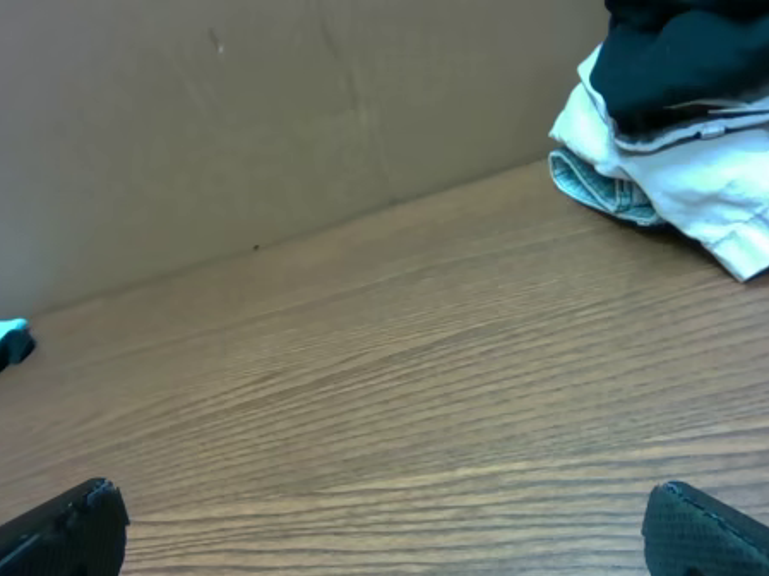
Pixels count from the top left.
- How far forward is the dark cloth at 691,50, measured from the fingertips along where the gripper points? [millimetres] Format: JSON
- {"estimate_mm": 270}
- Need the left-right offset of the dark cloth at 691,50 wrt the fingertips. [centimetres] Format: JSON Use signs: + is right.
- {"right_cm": 17.1}
